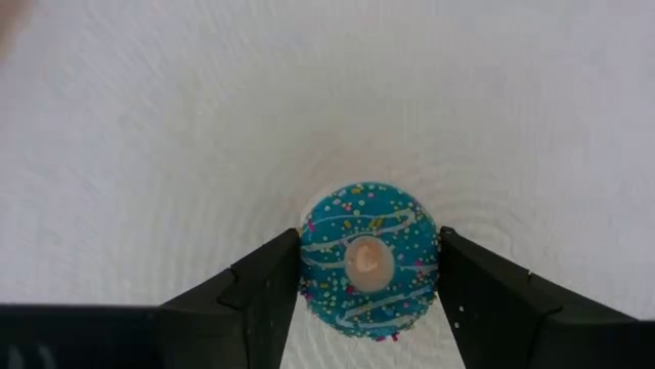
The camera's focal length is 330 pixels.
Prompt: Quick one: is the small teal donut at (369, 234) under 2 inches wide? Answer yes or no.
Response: yes

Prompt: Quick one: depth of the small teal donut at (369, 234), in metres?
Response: The small teal donut at (369, 234) lies at roughly 0.091 metres from the camera.

